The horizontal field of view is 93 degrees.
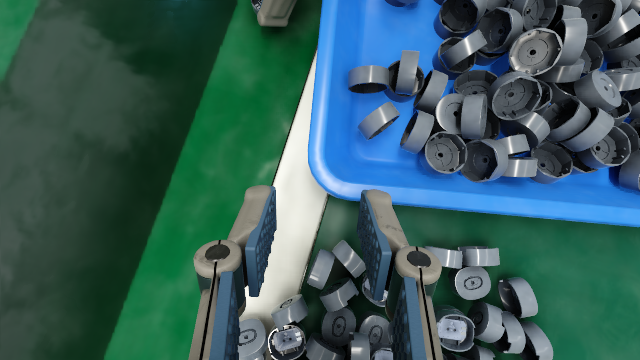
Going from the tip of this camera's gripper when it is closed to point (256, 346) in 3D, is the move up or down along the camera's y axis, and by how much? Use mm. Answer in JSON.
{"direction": "down", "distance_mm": 101}

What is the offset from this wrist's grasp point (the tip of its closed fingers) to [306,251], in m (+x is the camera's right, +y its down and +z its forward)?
(-0.010, 0.039, 0.119)

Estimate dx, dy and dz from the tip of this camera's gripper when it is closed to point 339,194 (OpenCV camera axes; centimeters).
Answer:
(1.5, -1.0, 8.4)

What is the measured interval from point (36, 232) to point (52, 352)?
0.097 m

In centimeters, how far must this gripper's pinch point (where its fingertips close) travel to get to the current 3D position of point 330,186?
8.7

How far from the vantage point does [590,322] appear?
252 millimetres

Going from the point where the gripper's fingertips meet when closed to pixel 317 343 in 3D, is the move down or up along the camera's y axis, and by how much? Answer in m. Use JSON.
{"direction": "down", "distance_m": 0.099}

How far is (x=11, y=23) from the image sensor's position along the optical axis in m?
0.278

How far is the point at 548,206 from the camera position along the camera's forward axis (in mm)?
222

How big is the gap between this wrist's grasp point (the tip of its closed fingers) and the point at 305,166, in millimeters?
134

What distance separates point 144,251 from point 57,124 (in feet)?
0.451

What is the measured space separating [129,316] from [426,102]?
29.6 centimetres

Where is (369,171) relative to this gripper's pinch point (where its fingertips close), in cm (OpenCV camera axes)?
(4.1, -2.8, 10.9)

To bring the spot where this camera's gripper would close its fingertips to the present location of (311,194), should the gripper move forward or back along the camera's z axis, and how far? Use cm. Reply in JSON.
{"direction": "forward", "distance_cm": 12.6}

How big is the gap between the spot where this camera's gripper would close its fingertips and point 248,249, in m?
0.040

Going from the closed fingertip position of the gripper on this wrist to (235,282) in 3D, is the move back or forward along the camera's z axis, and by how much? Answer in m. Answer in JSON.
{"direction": "back", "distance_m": 0.036}

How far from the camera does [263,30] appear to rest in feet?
0.931

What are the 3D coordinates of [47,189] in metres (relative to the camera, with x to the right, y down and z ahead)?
(-0.232, 0.008, 0.258)

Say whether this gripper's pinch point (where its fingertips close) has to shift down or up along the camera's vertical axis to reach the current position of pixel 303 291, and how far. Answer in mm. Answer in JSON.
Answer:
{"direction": "down", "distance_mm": 71}

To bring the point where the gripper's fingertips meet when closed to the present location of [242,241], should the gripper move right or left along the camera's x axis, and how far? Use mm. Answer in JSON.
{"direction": "left", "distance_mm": 26}
